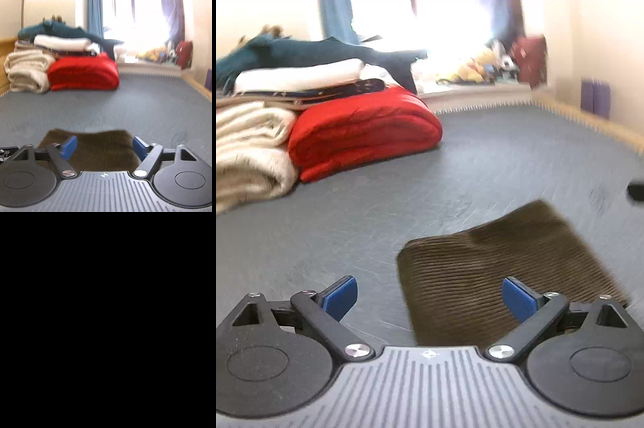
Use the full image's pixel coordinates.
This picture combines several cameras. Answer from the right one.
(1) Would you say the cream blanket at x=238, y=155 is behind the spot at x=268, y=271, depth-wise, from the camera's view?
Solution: Yep
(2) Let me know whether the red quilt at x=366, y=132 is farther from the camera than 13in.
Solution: Yep
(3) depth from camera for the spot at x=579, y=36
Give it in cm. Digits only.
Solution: 102.6
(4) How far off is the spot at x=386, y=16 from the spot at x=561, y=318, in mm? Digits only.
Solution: 2106
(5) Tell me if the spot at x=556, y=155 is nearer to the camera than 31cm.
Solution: Nope
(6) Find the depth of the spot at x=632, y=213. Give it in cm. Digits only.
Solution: 44.1
